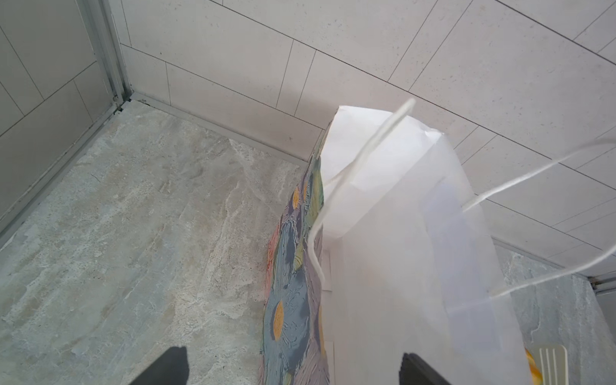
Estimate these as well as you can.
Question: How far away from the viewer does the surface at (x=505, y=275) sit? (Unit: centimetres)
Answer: 57.7 cm.

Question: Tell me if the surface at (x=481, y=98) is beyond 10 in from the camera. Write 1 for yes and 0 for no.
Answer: 1

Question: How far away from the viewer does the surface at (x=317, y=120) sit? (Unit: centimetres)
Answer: 50.4 cm.

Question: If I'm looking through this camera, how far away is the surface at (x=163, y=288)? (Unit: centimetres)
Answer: 33.9 cm.

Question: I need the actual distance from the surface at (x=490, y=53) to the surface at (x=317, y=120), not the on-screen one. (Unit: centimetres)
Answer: 26.7 cm.

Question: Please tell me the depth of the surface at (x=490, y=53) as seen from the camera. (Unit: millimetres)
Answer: 382 mm.

